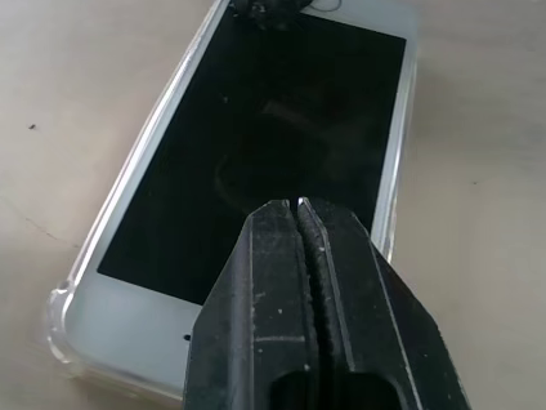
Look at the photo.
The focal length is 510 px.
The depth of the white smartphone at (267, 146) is 0.118 m.
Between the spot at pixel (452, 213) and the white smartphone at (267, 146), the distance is 0.047 m.
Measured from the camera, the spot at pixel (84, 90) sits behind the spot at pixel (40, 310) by 0.029 m.
